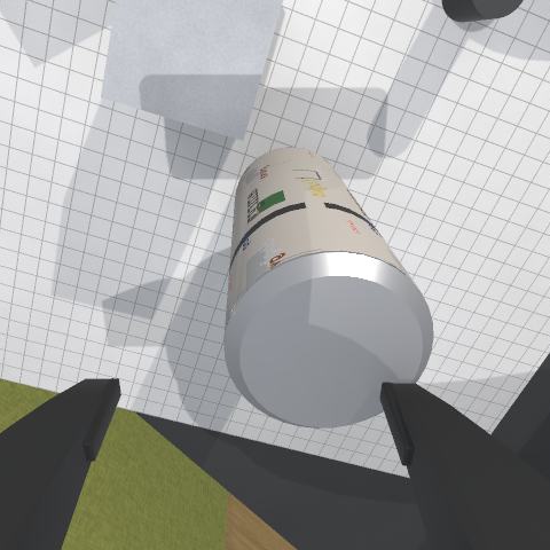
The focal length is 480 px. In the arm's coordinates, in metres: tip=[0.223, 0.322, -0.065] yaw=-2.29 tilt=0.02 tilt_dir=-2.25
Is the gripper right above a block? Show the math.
Block: at (190, 59)
Where the gripper would land: (250, 386)
Offset right in the picture ≈ -0.020 m
Offset up in the picture ≈ 0.073 m
Picture right, in the arm's axes = (cos(yaw), sin(yaw)) = (cos(-2.29), sin(-2.29)) = (-0.659, -0.752)
Picture up, in the arm's axes = (-sin(yaw), cos(yaw)) = (0.752, -0.659)
Move = offset right × picture right + offset up × picture up = -0.020 × (-0.659, -0.752) + 0.073 × (0.752, -0.659) = (0.068, -0.033) m
Target = tip + move = (0.223, 0.322) + (0.068, -0.033) = (0.291, 0.289) m
Distance to move = √(0.068² + (-0.033)²) = 0.076 m
Lined up (within 0.02 m)? 0.076 ≥ 0.02, so no
